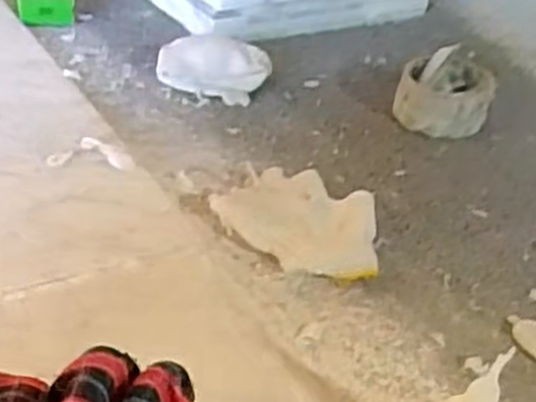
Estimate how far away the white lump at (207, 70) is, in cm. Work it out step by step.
Edge pixels: (158, 54), (266, 80)
Actual size ≈ 10.8 cm
Apparent size = √((266 − 158)² + (80 − 54)²) = 111 px
Focal length ≈ 800 px
Depth = focal length × actual size / apparent size = 800 × 10.8 / 111 = 77.8 cm
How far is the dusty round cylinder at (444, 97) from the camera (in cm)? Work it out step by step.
Edge pixels: (395, 91), (495, 91)
Actual size ≈ 9.5 cm
Apparent size = 495 − 395 = 100 px
Depth = focal length × actual size / apparent size = 800 × 9.5 / 100 = 76.0 cm
